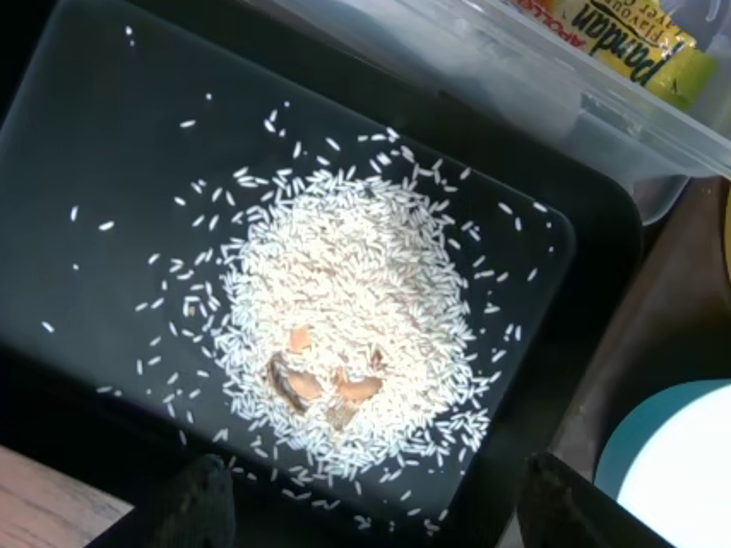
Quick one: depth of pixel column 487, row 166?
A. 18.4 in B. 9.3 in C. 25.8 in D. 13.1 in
B

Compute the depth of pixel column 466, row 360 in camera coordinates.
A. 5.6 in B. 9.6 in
B

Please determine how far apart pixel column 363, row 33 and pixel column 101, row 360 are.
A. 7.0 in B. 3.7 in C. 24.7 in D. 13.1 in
A

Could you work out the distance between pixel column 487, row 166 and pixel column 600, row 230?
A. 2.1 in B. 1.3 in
A

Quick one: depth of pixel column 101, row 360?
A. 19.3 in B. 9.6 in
B

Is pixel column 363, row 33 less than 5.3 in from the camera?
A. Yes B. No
B

